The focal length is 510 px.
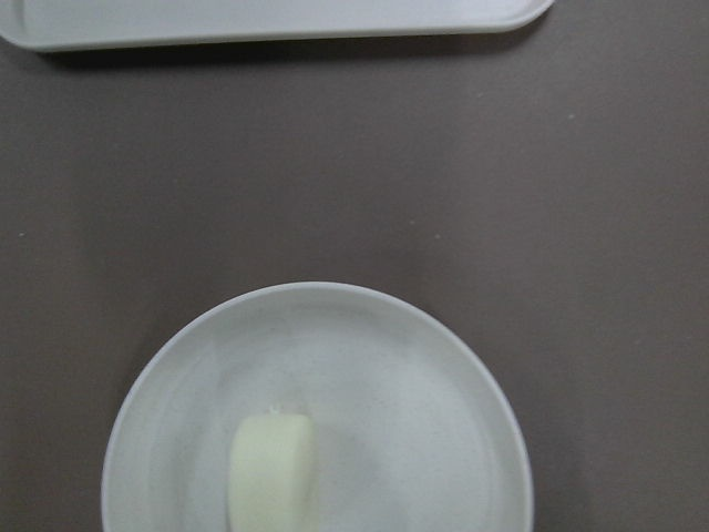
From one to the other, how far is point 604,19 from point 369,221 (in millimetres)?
155

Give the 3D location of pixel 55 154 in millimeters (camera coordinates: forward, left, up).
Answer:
(278, 163, 60)

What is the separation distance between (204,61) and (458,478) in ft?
0.82

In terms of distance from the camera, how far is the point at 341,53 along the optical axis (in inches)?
10.48

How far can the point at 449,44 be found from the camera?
0.26m

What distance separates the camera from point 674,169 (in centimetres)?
25.0

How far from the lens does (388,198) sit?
0.856ft

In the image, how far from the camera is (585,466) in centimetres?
24.8

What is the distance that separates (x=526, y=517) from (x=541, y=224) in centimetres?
13.6

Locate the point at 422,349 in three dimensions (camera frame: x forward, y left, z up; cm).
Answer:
(24.5, -3.2, -4.1)

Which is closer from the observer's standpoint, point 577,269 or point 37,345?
point 577,269

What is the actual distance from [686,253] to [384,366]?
6.16 inches

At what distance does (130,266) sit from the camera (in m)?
0.27

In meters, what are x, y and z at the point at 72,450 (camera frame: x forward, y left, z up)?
(0.269, 0.149, -0.098)

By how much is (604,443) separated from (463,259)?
0.365ft

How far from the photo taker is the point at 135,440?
24.9 cm

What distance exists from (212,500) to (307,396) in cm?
7.1

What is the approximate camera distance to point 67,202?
27.6 cm

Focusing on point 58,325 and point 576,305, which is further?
point 58,325

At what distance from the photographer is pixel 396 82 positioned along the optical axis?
263 millimetres
